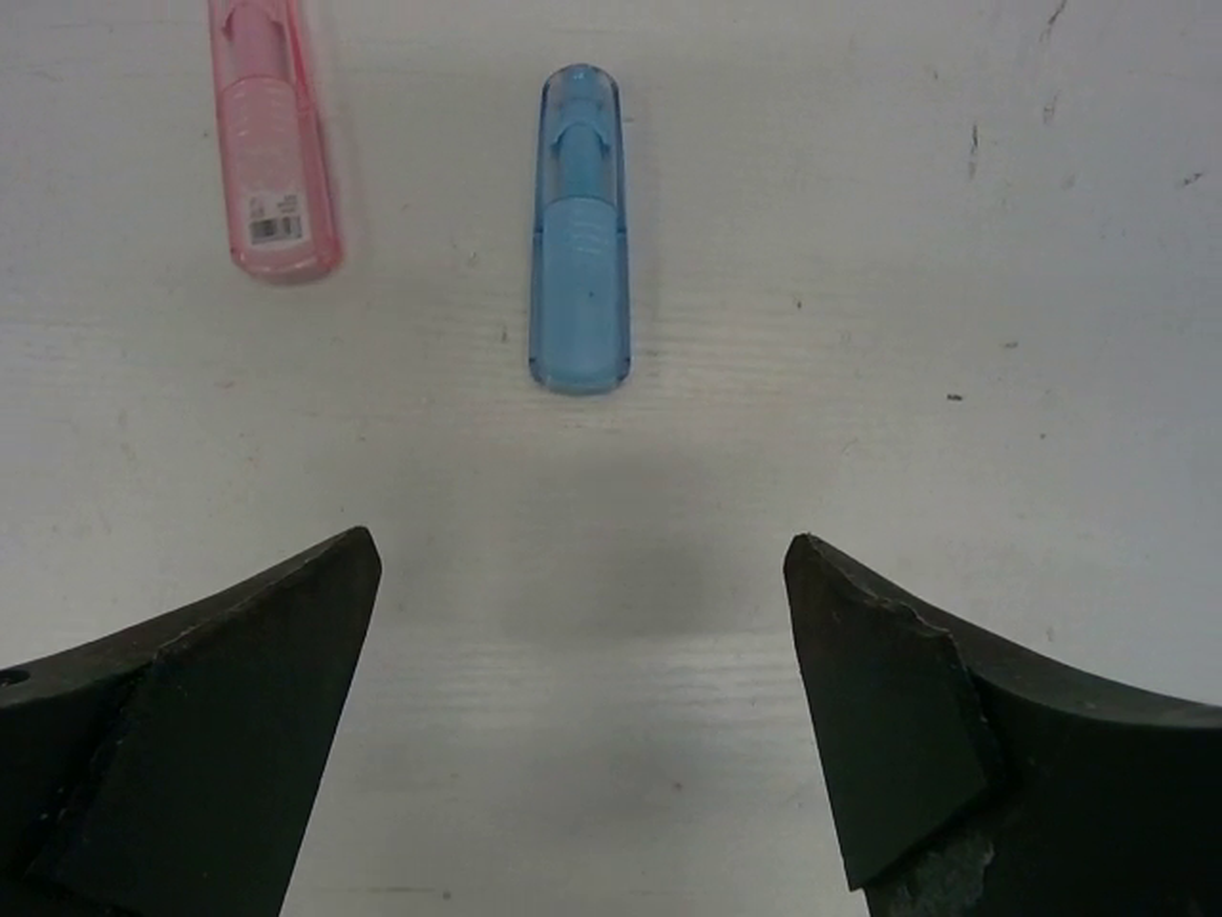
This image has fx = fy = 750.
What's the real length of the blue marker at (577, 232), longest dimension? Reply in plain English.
Estimated 8.7 centimetres.

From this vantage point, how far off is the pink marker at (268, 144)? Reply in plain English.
About 19.0 centimetres.

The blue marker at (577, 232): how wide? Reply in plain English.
Looks like 2.5 centimetres.

